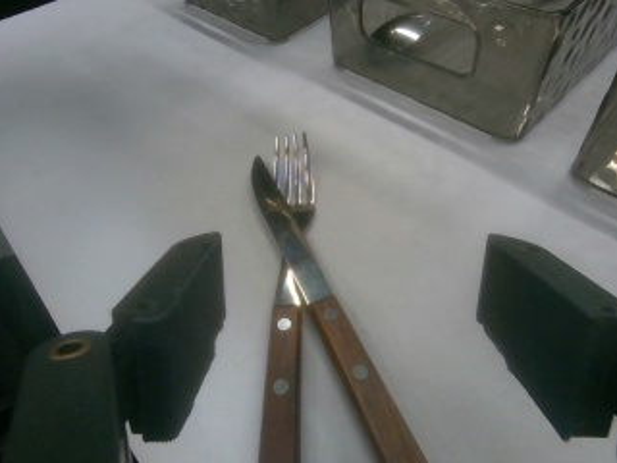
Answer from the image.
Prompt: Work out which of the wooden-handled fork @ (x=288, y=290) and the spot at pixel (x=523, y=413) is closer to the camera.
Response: The spot at pixel (x=523, y=413)

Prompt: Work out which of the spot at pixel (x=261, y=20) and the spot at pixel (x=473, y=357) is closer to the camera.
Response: The spot at pixel (x=473, y=357)

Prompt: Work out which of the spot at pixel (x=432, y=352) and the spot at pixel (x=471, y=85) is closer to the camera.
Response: The spot at pixel (x=432, y=352)

